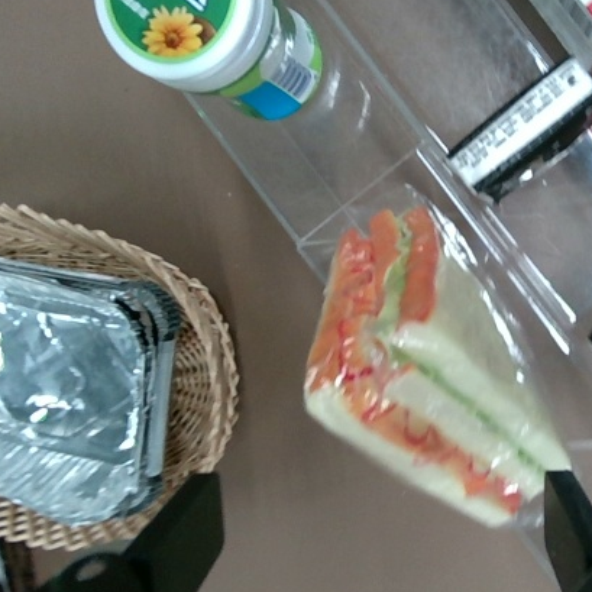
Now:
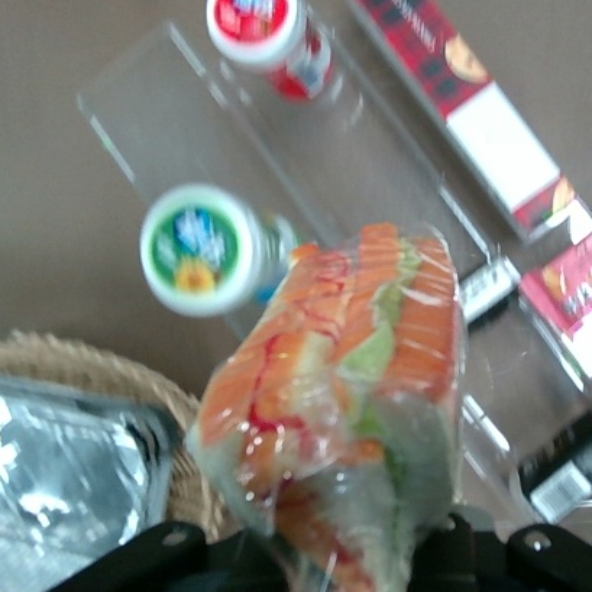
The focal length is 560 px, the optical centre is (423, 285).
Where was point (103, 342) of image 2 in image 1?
[90, 222]
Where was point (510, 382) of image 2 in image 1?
[565, 254]
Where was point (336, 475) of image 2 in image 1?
moved
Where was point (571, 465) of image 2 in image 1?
out of view
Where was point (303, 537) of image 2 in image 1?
on the gripper
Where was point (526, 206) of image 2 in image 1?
out of view
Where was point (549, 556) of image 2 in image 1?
on the gripper
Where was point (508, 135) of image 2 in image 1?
out of view
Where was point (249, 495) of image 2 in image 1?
moved
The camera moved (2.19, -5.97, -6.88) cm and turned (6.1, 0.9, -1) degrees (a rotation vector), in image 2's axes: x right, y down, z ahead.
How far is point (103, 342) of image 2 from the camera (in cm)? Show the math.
Match in image 1: (90, 222)
Lens distortion: small
Without the rotation = (90, 222) rotated by (-6.1, -0.9, 1) degrees = (81, 276)
Parallax in y = 276 - 342 = -66 px
Pixels from centre = 276 - 285 = -9 px
Depth = (focal length * move down - pixels from centre * move ahead) / parallax = (560 * (-5.97) - (-9) * (-6.88)) / (-66) = (-3343.2 - 61.92) / (-66) = -3405.12 / (-66) = 51.6 cm
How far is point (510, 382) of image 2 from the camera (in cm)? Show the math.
Match in image 1: (565, 254)
Lens distortion: small
Without the rotation = (565, 254) rotated by (-6.1, -0.9, 1) degrees = (556, 316)
Parallax in y = 316 - 382 = -66 px
Pixels from centre = 316 - 285 = 31 px
Depth = (focal length * move down - pixels from centre * move ahead) / parallax = (560 * (-5.97) - 31 * (-6.88)) / (-66) = (-3343.2 - (-213.28)) / (-66) = -3129.92 / (-66) = 47.4 cm
